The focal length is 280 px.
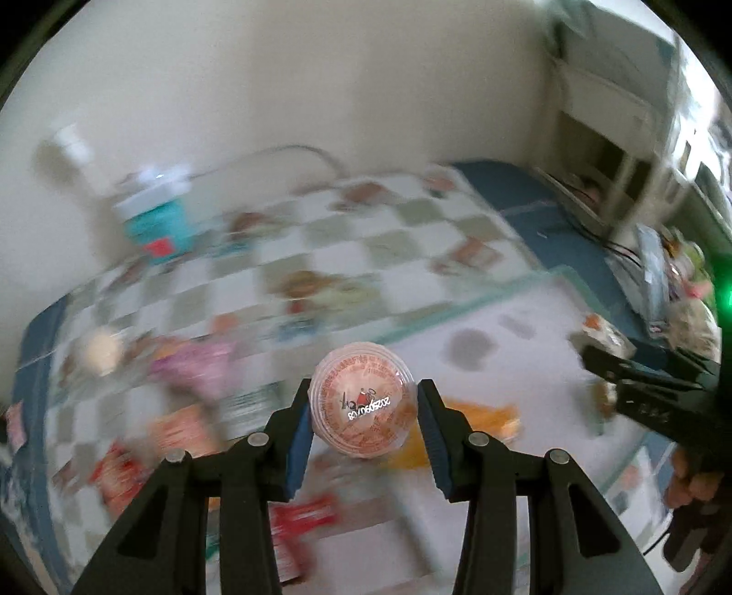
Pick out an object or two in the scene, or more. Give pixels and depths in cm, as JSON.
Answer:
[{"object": "orange packet", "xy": [481, 419], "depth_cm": 18.0}, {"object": "checked cloth", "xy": [320, 228], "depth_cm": 37.0}, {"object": "small round jelly cup", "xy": [362, 404], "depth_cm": 10.4}]

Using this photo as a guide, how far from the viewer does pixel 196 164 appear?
323 millimetres

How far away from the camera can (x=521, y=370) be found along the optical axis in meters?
0.246

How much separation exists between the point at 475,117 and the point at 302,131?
32.3cm

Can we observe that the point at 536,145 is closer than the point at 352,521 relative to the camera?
No

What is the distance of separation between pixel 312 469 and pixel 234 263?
272 mm

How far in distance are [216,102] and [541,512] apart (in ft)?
1.559

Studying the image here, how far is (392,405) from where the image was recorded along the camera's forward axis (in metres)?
0.106

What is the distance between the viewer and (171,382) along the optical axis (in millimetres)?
225

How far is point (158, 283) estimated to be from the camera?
333 mm

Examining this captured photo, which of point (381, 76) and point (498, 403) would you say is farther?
point (381, 76)

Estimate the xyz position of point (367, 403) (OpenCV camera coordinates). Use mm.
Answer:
(1, 34, 105)

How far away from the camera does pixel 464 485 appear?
0.060 m

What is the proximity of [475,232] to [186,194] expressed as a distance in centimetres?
44.5

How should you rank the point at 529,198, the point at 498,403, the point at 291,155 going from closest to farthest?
the point at 498,403 < the point at 291,155 < the point at 529,198

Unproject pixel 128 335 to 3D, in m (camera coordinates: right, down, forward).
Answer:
(-0.325, 0.028, 0.285)

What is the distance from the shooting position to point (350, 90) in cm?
32.2

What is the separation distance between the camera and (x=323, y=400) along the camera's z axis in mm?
104
